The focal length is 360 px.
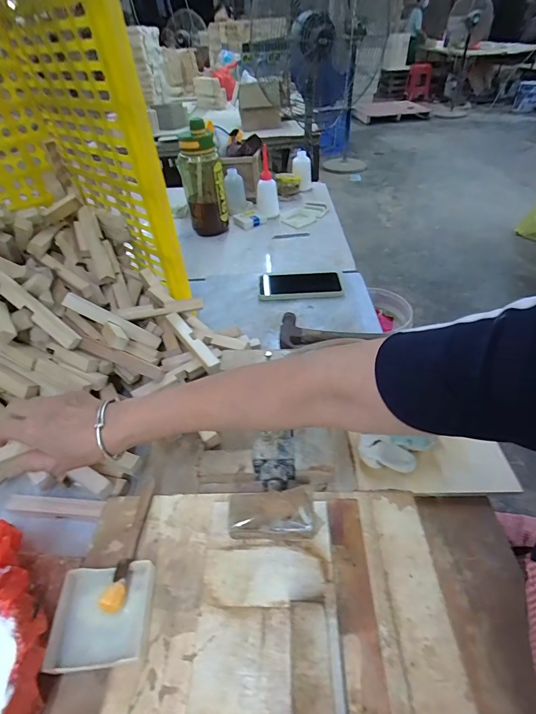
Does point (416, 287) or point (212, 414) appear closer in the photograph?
point (212, 414)

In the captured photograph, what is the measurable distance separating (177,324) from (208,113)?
2322 millimetres

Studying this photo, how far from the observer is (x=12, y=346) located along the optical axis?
1.511 feet

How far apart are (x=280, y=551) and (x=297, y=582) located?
0.096 ft

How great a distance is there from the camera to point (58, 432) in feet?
1.040

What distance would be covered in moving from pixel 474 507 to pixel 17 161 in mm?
818

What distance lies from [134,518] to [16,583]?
10.5 centimetres

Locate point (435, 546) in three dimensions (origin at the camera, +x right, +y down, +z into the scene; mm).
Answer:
(169, 191, 360)

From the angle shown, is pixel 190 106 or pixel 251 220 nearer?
pixel 251 220

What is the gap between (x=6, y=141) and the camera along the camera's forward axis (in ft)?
1.842

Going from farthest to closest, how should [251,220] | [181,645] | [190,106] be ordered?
[190,106], [251,220], [181,645]

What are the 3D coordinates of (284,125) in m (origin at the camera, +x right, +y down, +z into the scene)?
(0.074, -1.063, 1.635)

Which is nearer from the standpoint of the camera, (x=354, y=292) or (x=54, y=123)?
(x=54, y=123)

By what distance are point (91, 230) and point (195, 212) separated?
38.3 cm

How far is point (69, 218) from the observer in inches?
23.83

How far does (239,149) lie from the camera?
1.013 metres

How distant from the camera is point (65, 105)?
1.660ft

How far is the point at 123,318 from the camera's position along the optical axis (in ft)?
1.784

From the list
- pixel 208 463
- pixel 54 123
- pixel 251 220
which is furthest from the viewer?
pixel 251 220

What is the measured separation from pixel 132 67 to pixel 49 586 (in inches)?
21.08

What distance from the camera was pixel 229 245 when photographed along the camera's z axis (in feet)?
2.976

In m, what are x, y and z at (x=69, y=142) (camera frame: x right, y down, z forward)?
(-0.312, -0.337, 0.559)

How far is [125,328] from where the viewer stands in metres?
0.523
